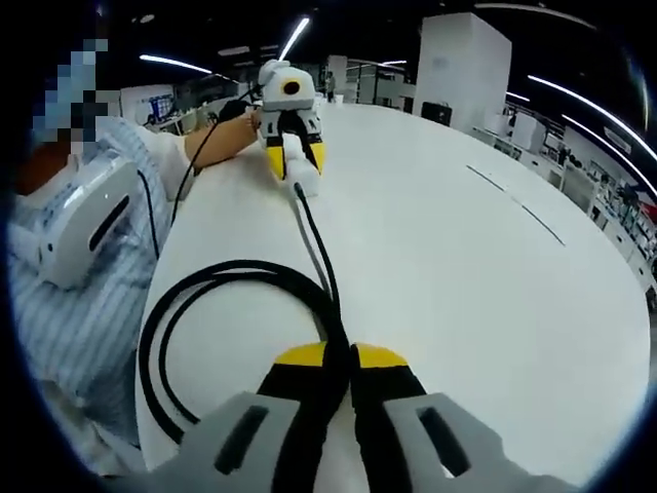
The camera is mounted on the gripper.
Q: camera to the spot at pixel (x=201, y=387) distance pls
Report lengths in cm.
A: The camera is separated from the spot at pixel (x=201, y=387) by 9.3cm.
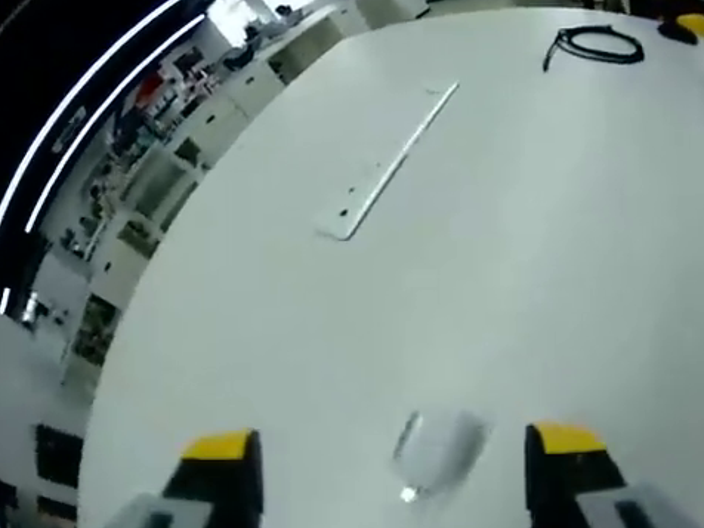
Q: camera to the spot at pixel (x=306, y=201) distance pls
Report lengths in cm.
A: The camera is separated from the spot at pixel (x=306, y=201) by 39.9cm.
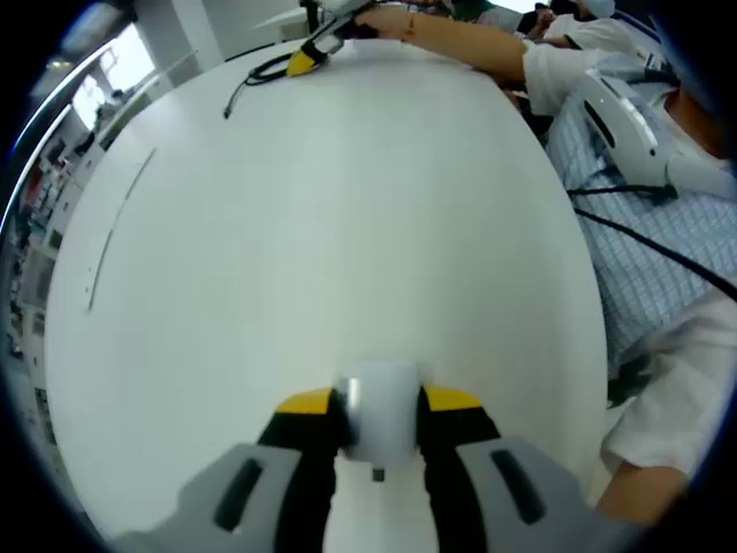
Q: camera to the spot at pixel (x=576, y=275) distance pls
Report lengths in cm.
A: The camera is separated from the spot at pixel (x=576, y=275) by 13.7cm.
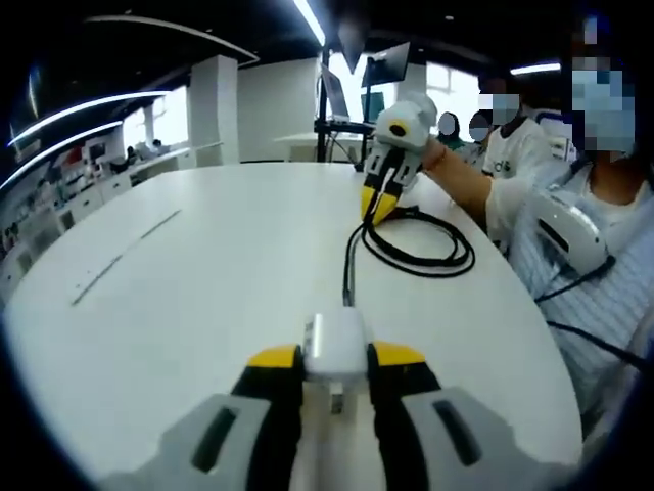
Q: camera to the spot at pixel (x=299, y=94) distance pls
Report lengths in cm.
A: The camera is separated from the spot at pixel (x=299, y=94) by 372.8cm.
